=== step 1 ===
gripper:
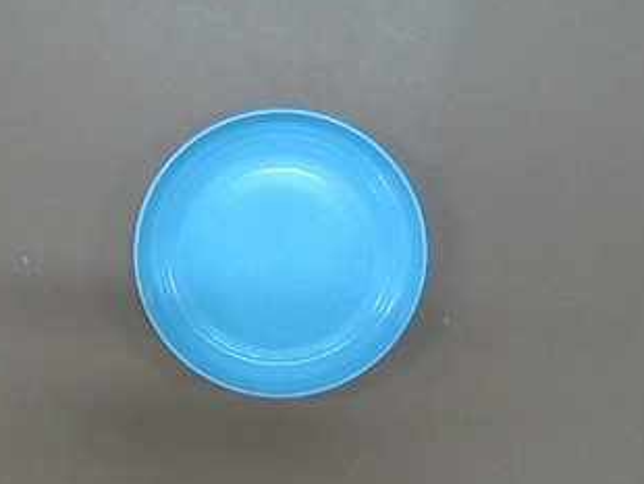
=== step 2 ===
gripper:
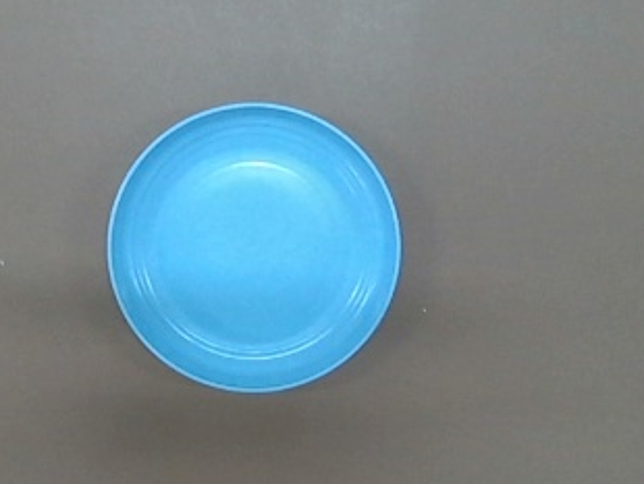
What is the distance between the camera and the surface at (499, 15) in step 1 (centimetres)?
roughly 56.1 cm

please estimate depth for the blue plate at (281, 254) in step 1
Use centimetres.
roughly 56.1 cm

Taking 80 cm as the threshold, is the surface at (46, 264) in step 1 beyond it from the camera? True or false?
false

